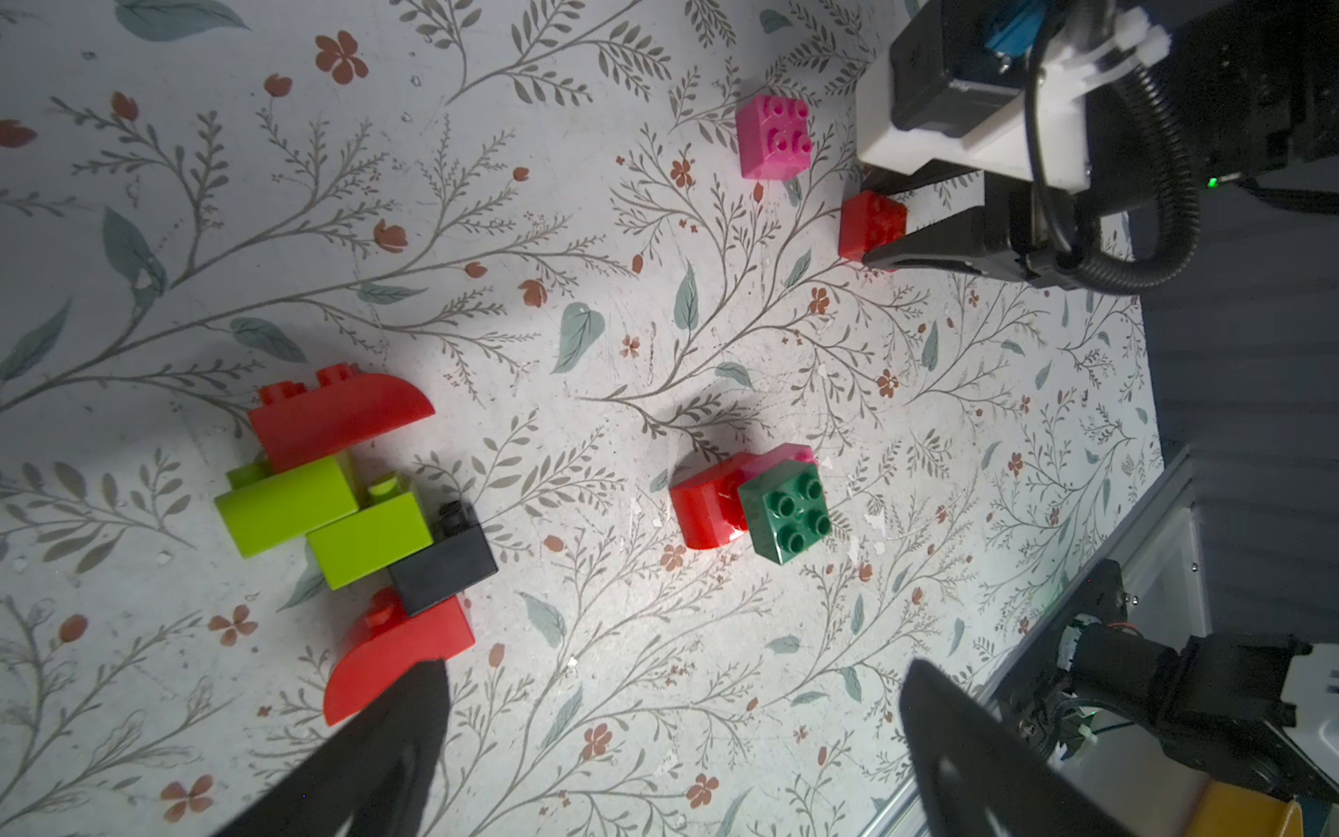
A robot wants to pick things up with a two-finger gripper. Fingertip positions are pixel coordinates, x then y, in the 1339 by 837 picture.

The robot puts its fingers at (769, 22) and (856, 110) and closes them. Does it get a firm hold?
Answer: No

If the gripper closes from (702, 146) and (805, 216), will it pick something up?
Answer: No

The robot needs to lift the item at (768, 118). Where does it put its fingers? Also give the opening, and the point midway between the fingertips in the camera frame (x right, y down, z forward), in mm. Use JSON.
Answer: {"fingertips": [[766, 74], [773, 213]], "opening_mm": 68, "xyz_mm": [55, -137, 252]}

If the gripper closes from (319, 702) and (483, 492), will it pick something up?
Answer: Yes

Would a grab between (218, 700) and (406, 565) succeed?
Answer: No

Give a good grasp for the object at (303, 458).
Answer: [[237, 576], [482, 469]]

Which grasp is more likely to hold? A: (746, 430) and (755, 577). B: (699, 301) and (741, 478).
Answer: A

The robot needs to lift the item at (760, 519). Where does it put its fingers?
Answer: [[743, 589], [781, 405]]

